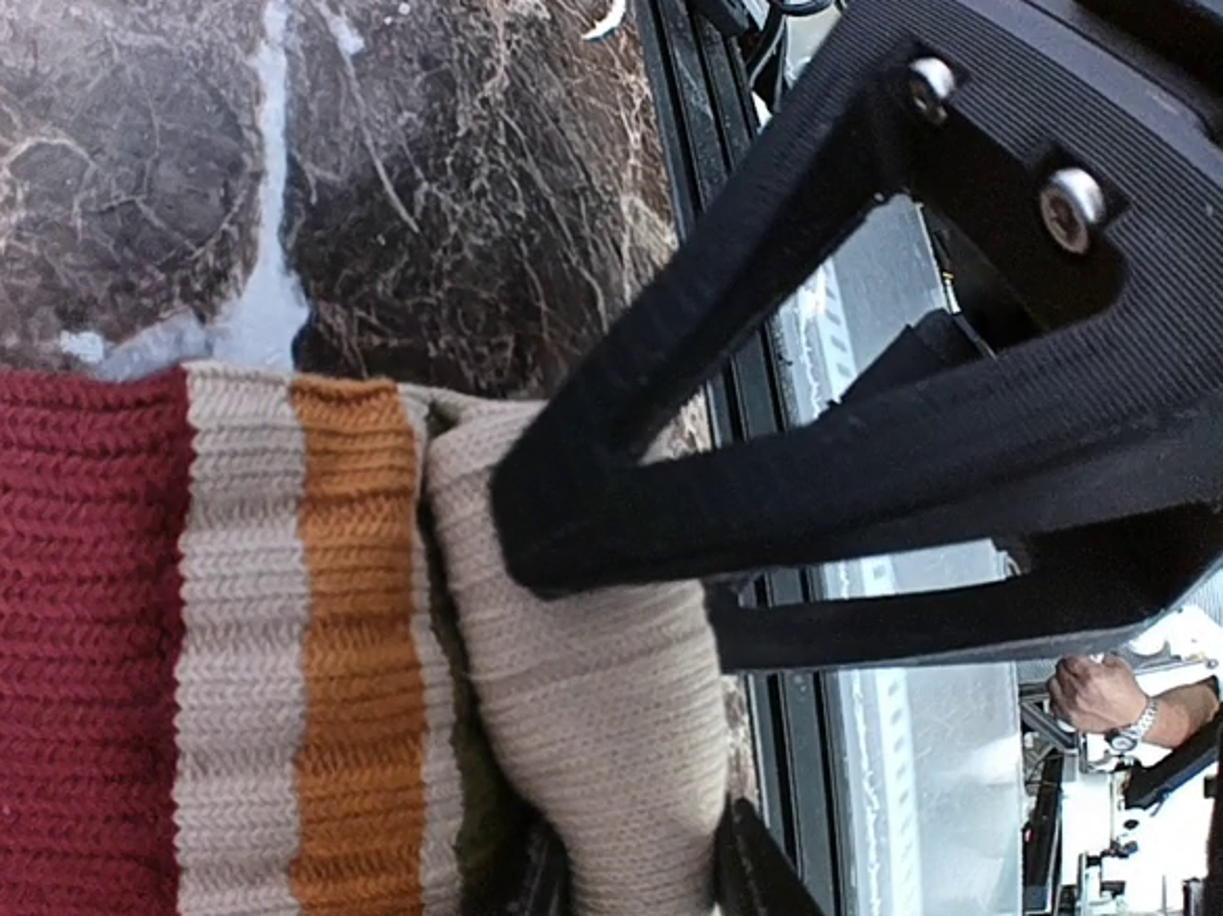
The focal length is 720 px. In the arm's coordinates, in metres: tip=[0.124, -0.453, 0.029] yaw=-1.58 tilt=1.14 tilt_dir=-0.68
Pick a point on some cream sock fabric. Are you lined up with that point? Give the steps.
Cream sock fabric: pixel (601, 697)
Where the gripper would land if lowered straight down: (547, 815)
Error right in the image ≈ -0.020 m, after correcting for the viewing angle (in raw pixels, the point is right of the landing spot)
Error up in the image ≈ 0.018 m
Image right, in the arm's axes = (cos(yaw), sin(yaw)) = (cos(-1.58), sin(-1.58)) = (-0.009, -1.000)
Image up, in the arm's axes = (-sin(yaw), cos(yaw)) = (1.000, -0.009)
Move = error right · image right + error up · image up = -0.020 · (-0.009, -1.000) + 0.018 · (1.000, -0.009) = (0.018, 0.020) m
New position = tip + move = (0.124, -0.453) + (0.018, 0.020) = (0.142, -0.433) m
Length of the move = √(0.018² + 0.020²) = 0.027 m
Lined up (within 0.02 m)? 0.027 ≥ 0.02, so no
